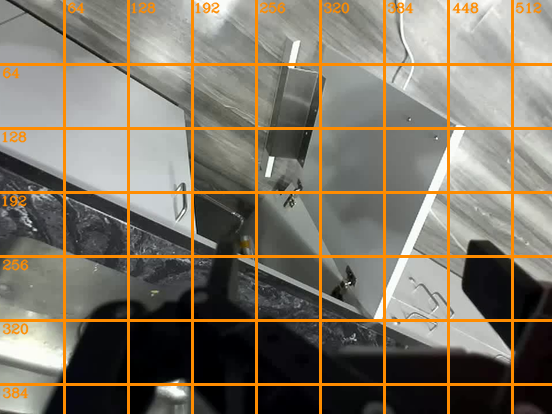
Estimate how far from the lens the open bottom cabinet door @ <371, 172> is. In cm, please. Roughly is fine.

Depth: 96 cm.

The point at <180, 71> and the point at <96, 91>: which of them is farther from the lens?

My answer is the point at <180, 71>.

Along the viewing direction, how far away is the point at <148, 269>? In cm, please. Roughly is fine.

Looks like 67 cm.

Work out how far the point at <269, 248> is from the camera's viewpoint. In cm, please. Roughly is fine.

142 cm, roughly.

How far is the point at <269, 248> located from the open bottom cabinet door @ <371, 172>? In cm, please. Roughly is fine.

Approximately 56 cm.

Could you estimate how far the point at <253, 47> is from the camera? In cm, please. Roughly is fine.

About 135 cm.

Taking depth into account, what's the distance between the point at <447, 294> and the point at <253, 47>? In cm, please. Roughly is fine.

Just about 108 cm.

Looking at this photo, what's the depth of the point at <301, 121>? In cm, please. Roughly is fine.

It's roughly 142 cm from the lens.

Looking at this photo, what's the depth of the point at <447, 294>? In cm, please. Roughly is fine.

Looks like 150 cm.

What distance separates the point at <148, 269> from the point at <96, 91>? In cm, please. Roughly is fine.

Best guess: 54 cm.

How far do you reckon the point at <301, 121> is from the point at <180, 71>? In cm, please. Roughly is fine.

About 42 cm, straight-line.

